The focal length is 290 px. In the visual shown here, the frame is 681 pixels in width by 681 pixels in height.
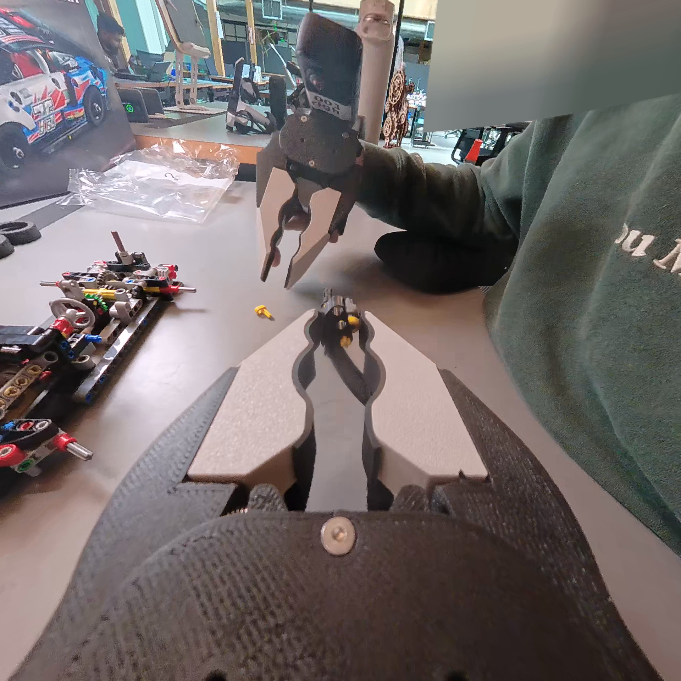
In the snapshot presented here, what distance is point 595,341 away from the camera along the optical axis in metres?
0.192

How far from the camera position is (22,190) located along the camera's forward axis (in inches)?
16.54

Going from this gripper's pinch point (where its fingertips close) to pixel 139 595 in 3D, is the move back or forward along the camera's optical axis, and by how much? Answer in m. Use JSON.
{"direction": "back", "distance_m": 0.109}

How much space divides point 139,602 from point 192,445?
31 millimetres

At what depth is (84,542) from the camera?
0.138 meters

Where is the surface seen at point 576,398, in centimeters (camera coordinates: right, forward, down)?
(16.6, 20.1, 4.1)

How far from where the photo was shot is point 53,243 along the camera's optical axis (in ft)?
1.141

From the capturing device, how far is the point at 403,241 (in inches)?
15.79

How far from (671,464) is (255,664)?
0.720 feet

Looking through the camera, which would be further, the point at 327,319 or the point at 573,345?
the point at 573,345

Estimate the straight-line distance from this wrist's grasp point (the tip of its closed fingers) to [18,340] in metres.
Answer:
0.184

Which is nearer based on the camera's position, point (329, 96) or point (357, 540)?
point (357, 540)

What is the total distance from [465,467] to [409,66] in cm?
612.7

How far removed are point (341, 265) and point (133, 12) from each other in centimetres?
641.6

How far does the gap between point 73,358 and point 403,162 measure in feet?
1.200

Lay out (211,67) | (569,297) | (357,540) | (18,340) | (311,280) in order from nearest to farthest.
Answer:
(357,540)
(18,340)
(569,297)
(311,280)
(211,67)

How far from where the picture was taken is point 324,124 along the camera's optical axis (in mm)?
263

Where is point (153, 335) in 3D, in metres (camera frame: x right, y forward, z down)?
(-0.161, 0.246, -0.004)

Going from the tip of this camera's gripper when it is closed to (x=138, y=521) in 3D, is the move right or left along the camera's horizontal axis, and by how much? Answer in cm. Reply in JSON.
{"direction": "left", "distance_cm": 3.9}

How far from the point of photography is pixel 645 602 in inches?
5.49

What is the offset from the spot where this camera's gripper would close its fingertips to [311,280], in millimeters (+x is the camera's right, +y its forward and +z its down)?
(-34, 186, -57)

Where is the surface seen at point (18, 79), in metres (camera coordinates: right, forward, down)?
(-0.438, 0.389, -0.355)

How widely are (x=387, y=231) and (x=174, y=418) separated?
0.416 metres

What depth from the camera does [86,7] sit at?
43.1cm

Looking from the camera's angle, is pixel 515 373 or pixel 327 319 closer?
pixel 327 319

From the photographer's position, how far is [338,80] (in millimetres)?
206

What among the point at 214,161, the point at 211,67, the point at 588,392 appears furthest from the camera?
the point at 211,67
